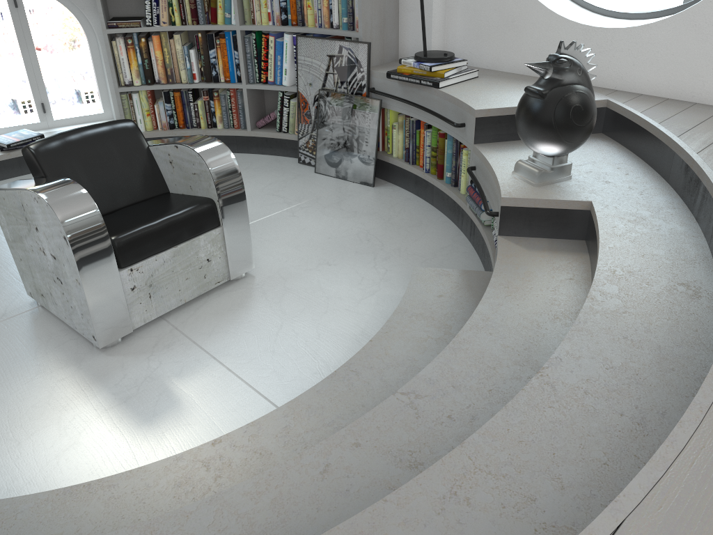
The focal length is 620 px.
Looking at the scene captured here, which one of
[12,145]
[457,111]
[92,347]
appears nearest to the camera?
[92,347]

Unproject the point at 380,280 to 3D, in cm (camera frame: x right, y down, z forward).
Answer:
(11, 15, 293)

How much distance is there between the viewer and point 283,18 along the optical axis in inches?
161

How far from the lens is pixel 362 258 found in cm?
313

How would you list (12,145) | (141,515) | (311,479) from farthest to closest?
1. (12,145)
2. (141,515)
3. (311,479)

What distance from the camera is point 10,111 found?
26.3 m

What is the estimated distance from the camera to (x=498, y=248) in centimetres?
246

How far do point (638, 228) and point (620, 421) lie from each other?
3.41 feet

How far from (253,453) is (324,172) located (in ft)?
8.61

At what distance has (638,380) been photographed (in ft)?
4.90

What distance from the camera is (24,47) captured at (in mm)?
4393

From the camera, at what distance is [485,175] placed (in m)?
2.90

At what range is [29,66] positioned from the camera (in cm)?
446

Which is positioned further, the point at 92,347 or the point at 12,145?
the point at 12,145

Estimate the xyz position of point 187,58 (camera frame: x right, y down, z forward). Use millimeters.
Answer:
(-1178, -1331, 4308)

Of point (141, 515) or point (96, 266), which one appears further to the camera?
point (96, 266)

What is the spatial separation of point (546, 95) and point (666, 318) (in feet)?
3.49

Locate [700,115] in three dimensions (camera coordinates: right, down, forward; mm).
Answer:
(1558, -601, 2793)

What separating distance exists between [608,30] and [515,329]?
1.98 meters

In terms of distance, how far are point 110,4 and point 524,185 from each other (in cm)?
336

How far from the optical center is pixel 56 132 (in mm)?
4580

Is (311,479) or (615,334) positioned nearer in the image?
(311,479)

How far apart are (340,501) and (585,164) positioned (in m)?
1.97
